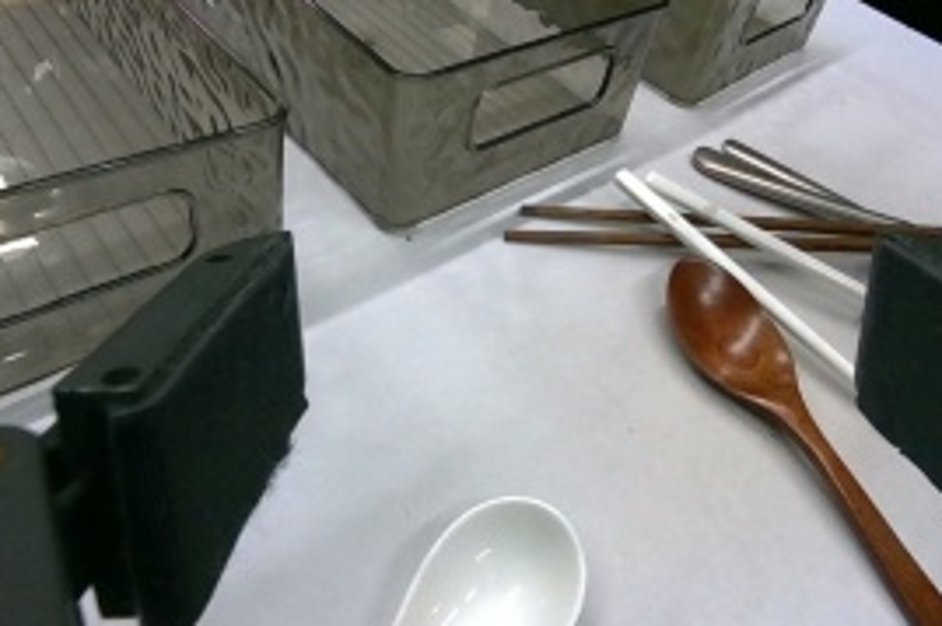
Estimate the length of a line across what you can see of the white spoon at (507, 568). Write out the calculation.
Physical span ≈ 4.5 cm
Opposite edges: (418, 568), (586, 568)
Span in the image = 586 - 418 = 168 px
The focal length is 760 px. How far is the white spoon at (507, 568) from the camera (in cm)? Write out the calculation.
Distance = focal length * physical span / span in the image = 760 * 4.5 / 168 = 20.4 cm
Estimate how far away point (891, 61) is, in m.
0.53
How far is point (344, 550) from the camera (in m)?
0.22
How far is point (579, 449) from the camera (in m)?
0.26
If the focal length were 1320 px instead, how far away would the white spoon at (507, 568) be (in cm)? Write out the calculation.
Distance = focal length * physical span / span in the image = 1320 * 4.5 / 168 = 35.4 cm
